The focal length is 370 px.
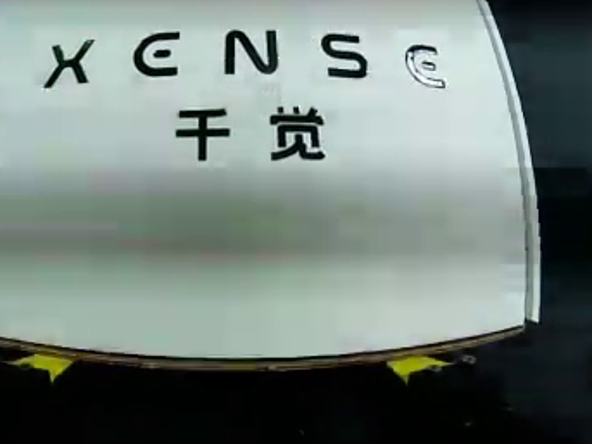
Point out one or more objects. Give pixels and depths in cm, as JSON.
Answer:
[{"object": "box", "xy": [228, 154], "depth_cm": 8.2}]

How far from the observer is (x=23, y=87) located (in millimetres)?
74

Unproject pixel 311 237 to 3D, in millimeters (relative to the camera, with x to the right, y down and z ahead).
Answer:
(4, 3, 83)

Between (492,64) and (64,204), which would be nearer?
(64,204)

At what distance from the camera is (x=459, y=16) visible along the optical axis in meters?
0.101

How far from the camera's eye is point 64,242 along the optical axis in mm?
73

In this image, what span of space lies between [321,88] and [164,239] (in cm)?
5.3

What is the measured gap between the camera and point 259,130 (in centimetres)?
8.4

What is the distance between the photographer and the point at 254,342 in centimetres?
7.8

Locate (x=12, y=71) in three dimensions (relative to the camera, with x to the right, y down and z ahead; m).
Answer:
(-0.079, -0.044, 0.074)

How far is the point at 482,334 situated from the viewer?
8.9 centimetres

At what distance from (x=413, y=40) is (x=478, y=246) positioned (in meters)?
0.061

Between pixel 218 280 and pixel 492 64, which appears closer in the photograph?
pixel 218 280

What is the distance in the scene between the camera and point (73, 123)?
2.98 inches

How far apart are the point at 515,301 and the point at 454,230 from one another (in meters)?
0.032

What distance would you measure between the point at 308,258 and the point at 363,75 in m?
0.050

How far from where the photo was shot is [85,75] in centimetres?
7.8
